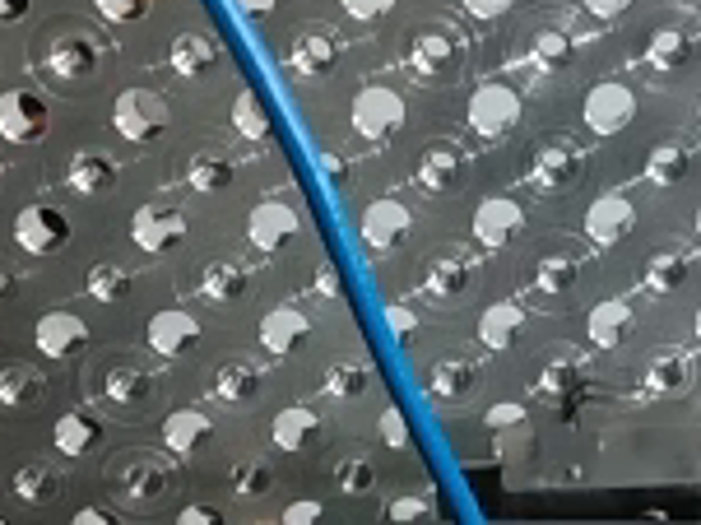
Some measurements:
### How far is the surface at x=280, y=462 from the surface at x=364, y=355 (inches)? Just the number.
1

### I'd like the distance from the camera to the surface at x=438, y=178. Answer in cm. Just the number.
25

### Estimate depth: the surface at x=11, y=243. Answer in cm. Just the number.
26

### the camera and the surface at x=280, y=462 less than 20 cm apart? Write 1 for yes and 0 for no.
0

